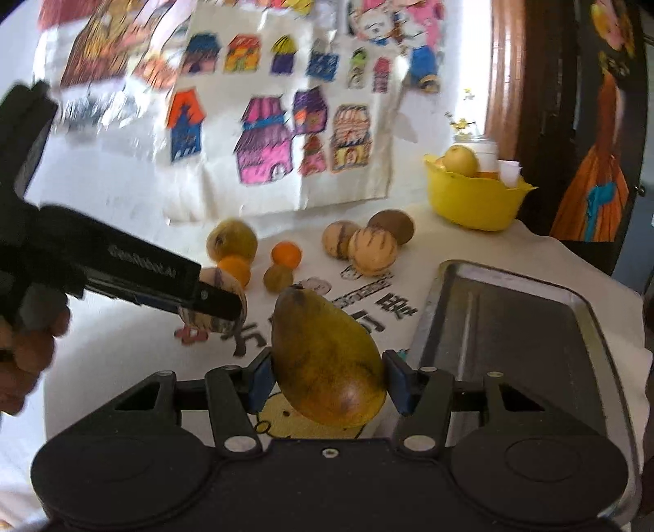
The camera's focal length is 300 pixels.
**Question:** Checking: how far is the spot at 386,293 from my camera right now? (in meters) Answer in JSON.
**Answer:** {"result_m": 0.311}

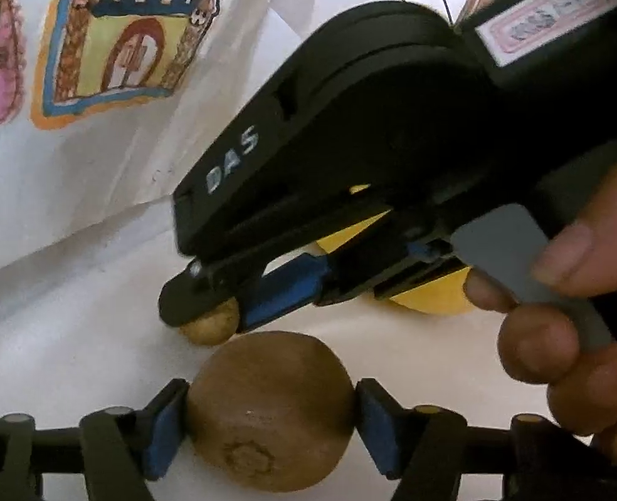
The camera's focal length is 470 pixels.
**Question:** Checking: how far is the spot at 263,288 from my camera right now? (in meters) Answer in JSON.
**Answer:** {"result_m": 0.182}

